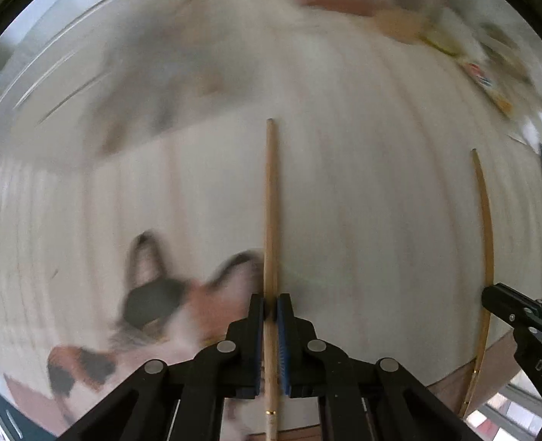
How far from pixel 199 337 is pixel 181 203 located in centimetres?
8.1

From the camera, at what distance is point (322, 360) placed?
2.46 inches

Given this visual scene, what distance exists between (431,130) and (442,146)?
1.5 cm

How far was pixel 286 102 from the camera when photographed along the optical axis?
14.2cm

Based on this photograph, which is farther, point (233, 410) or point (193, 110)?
point (193, 110)

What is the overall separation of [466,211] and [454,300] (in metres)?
0.065

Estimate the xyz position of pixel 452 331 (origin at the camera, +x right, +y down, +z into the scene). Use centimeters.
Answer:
(13.0, 7.5, 11.3)

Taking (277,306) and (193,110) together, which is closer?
(277,306)

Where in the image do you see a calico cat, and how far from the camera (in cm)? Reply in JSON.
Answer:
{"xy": [152, 316], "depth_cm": 12.3}

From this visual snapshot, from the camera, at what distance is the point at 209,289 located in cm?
12.5

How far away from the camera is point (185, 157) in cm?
13.8

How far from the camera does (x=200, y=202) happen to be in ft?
0.437

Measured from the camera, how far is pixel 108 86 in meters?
0.155

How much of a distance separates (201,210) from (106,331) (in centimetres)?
11.4

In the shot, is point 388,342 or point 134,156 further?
point 134,156

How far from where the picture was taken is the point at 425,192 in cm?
13.0

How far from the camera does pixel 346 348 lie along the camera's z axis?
117 mm

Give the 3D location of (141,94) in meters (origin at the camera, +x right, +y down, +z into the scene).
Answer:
(-0.105, -0.106, 0.150)
